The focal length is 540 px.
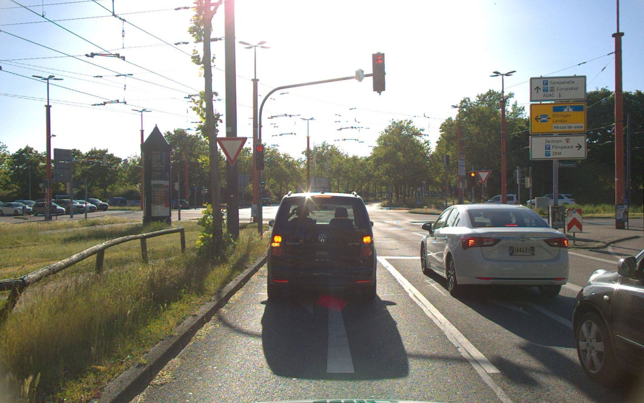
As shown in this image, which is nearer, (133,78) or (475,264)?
(475,264)

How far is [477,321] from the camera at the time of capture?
22.8 feet

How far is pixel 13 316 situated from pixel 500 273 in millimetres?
6356

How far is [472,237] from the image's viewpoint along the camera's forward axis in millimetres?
8365

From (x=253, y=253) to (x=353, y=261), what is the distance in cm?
580

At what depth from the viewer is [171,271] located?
9.01 meters

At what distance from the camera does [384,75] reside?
16.9 m

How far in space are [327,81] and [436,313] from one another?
11.5 m

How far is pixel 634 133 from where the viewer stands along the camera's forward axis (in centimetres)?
6163

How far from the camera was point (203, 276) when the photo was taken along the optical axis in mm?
9126

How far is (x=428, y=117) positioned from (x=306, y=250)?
91.4 feet

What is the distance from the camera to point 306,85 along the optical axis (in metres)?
17.7

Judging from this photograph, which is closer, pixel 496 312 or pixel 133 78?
pixel 496 312

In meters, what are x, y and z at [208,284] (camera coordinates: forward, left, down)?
(8.67, 1.90, 1.31)

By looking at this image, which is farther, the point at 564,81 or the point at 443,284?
the point at 564,81

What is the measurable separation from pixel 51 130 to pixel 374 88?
43106mm

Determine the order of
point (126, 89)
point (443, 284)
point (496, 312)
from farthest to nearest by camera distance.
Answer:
point (126, 89), point (443, 284), point (496, 312)

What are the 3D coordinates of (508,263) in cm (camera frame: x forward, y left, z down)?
(808, -270, 93)

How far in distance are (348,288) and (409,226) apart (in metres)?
25.9

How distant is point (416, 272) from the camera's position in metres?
11.6

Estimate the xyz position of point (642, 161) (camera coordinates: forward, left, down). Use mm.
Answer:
(63126, -36775, -4053)

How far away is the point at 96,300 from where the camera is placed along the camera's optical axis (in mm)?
5747

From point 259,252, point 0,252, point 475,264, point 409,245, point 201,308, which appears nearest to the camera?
point 201,308
